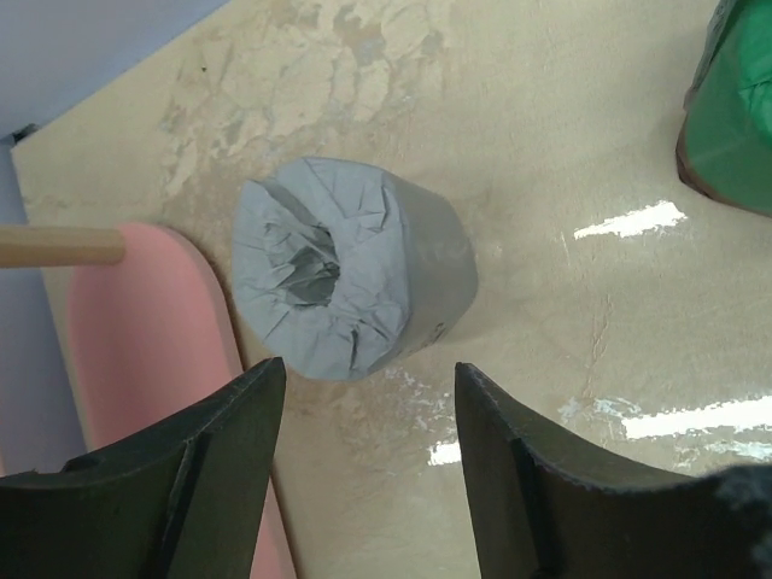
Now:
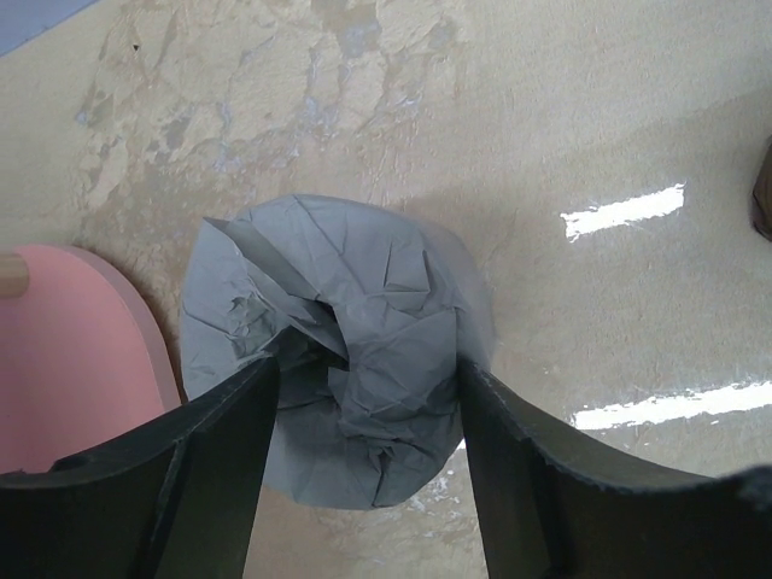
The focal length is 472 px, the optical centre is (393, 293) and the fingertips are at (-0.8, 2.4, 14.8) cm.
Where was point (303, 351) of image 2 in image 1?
[319, 269]
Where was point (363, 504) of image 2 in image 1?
[344, 371]
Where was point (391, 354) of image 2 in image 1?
[360, 257]
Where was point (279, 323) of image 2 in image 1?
[298, 244]
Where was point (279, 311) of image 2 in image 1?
[297, 235]
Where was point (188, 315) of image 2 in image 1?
[237, 243]
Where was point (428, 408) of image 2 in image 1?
[385, 298]
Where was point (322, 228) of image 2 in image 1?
[320, 177]
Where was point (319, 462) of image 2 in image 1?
[319, 343]
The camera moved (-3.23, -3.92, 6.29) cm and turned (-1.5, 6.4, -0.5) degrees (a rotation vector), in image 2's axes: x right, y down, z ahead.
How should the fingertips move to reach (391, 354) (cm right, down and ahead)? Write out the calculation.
Match in image 1: (360, 257)
Lens distortion: small
Without the rotation = (360, 257) rotated by (1.5, -6.4, 0.5) degrees = (307, 243)
Disparity in y = 243 - 354 = -111 px
Pixels from centre = 243 - 293 = -50 px
Depth = (focal length * move down - pixels from centre * move ahead) / disparity = (472 * (-3.92) - (-50) * 6.29) / (-111) = (-1850.24 - (-314.5)) / (-111) = -1535.74 / (-111) = 13.8 cm
Right of the camera = (x - centre x) * depth / focal length = (391 - 393) * 13.8 / 472 = -0.1 cm
Down from the camera = (y - centre y) * depth / focal length = (354 - 293) * 13.8 / 472 = 1.8 cm
Offset = (right, down, depth) - fingertips = (-0.1, 1.8, 13.8) - (-0.8, 2.4, 14.8) = (0.7, -0.6, -1.0) cm
Between the fingers? maybe
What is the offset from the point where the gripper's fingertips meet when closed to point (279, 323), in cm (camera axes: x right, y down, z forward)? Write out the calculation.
Match in image 1: (298, 244)
Lens distortion: small
Without the rotation = (298, 244) rotated by (1.5, -6.4, 0.5) degrees = (242, 229)
Disparity in y = 229 - 323 = -94 px
Pixels from centre = 229 - 293 = -64 px
Depth = (focal length * move down - pixels from centre * move ahead) / disparity = (472 * (-3.92) - (-64) * 6.29) / (-94) = (-1850.24 - (-402.56)) / (-94) = -1447.68 / (-94) = 15.4 cm
Right of the camera = (x - centre x) * depth / focal length = (279 - 393) * 15.4 / 472 = -3.7 cm
Down from the camera = (y - centre y) * depth / focal length = (323 - 293) * 15.4 / 472 = 1.0 cm
Offset = (right, down, depth) - fingertips = (-3.7, 1.0, 15.4) - (-0.8, 2.4, 14.8) = (-2.9, -1.4, 0.6) cm
Between the fingers? maybe
